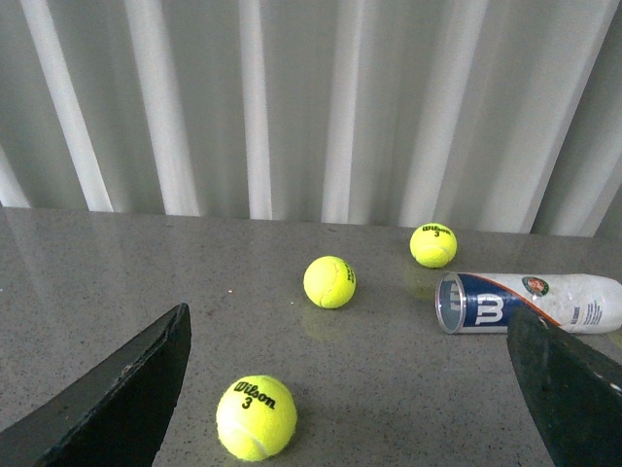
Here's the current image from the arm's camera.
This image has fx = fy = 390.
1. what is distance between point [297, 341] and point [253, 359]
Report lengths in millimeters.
57 mm.
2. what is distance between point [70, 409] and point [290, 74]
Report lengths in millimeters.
588 mm.
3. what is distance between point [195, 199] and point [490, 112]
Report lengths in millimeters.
513 mm.
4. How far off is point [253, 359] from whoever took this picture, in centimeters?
43 cm.
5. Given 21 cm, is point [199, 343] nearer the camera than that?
No.
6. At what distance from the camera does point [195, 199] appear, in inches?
27 in.
